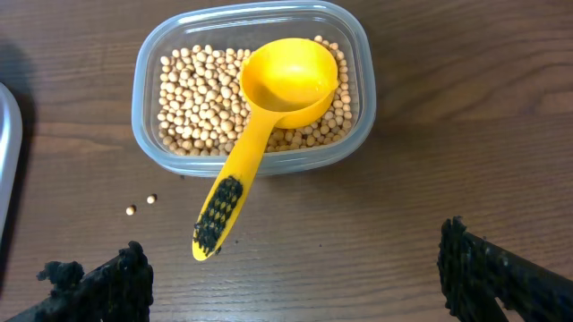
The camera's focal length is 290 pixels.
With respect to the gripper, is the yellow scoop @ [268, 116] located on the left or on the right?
left

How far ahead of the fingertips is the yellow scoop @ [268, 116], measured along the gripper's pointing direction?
about 106 mm

